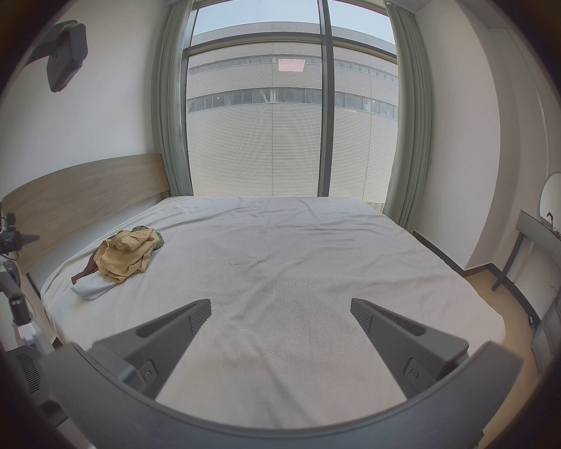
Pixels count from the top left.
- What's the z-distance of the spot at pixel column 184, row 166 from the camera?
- roughly 129.7 centimetres
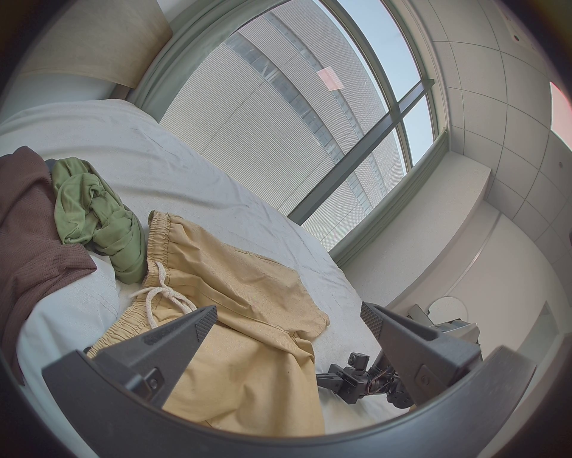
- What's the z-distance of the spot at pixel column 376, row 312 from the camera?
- roughly 7.4 centimetres
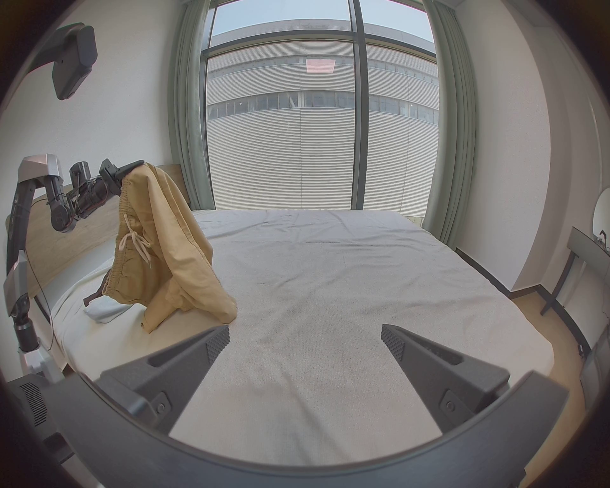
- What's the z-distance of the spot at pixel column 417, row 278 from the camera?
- roughly 50.7 centimetres
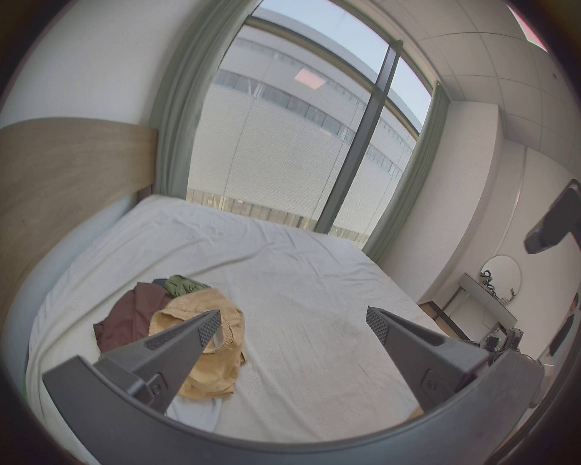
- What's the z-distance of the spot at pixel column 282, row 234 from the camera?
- roughly 119.7 centimetres
